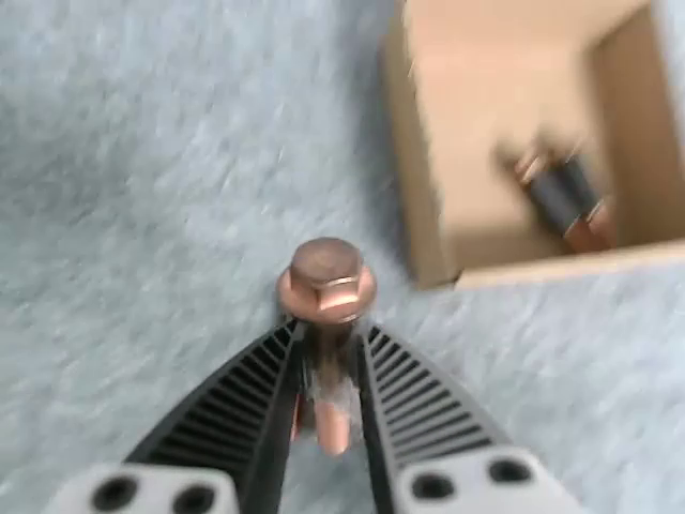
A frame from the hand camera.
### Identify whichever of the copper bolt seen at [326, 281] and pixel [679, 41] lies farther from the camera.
Pixel [679, 41] lies farther out.

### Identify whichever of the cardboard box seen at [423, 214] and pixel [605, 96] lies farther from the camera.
Pixel [605, 96] lies farther out.

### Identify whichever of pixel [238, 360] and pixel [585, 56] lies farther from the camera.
Pixel [585, 56] lies farther out.

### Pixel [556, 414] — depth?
Its depth is about 27.6 cm.

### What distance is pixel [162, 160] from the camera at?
I'd estimate 25.7 cm.

